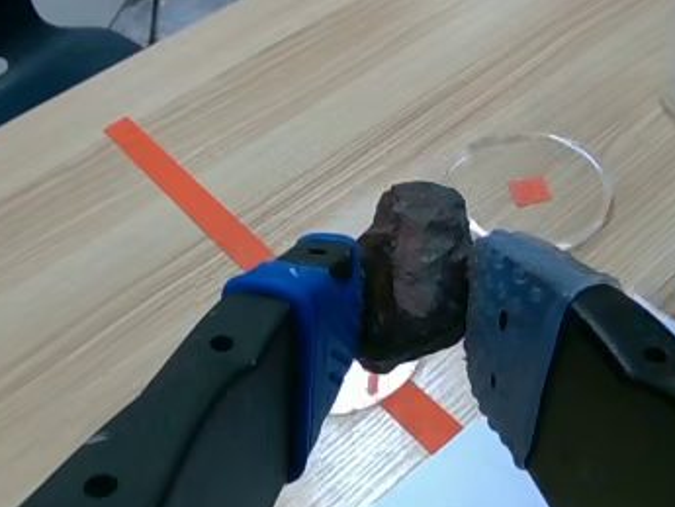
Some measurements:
In this image, the depth of the spot at (x=470, y=89) is roughly 19.4 inches.
In camera coordinates, the spot at (x=49, y=20) has a depth of 60.6 inches.
Looking at the spot at (x=116, y=349) and the spot at (x=527, y=367), the one further back is the spot at (x=116, y=349).
Of the spot at (x=507, y=453) and the spot at (x=233, y=110), the one nearer the lens is the spot at (x=507, y=453).
The segment joining the spot at (x=470, y=89) and the spot at (x=574, y=351) has a length of 16.0 inches.
The spot at (x=574, y=351) lies at roughly 4.3 inches from the camera.
